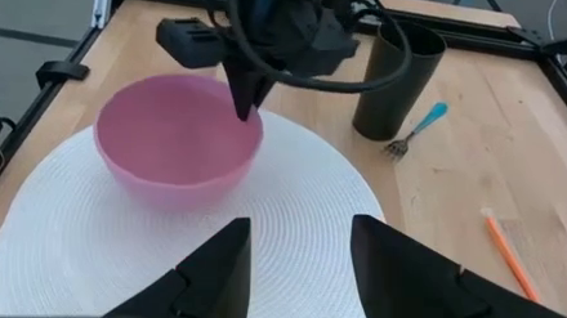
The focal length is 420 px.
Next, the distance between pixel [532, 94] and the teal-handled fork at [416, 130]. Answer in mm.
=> 253 mm
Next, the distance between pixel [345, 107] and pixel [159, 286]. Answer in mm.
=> 521 mm
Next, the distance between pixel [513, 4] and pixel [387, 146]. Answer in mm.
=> 3197 mm
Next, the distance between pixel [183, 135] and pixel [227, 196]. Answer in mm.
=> 76 mm
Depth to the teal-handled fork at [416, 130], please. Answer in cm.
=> 55.2 cm
